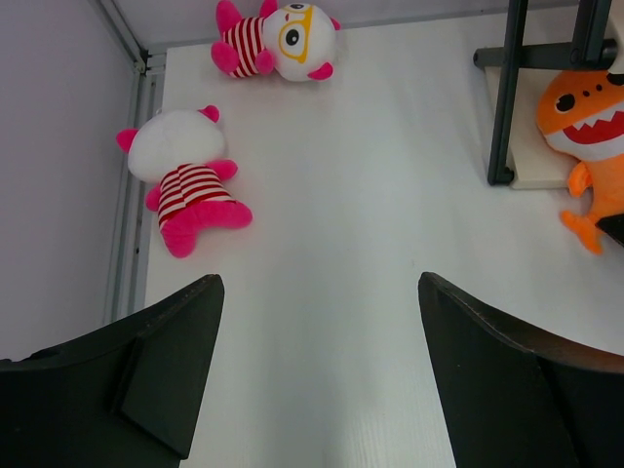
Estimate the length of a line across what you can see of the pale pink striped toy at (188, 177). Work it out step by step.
Real size: about 11.8 cm
Endpoints: (147, 196), (229, 160)
Size in the image = sqrt((229 - 147)^2 + (196 - 160)^2) = 90 px
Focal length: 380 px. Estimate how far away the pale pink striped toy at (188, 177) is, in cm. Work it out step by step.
Depth = focal length * real size / size in the image = 380 * 11.8 / 90 = 49.8 cm
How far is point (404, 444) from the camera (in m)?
0.412
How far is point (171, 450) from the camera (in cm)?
9.9
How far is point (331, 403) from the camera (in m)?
0.432
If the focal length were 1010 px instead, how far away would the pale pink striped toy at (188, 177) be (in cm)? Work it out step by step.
Depth = focal length * real size / size in the image = 1010 * 11.8 / 90 = 132.4 cm
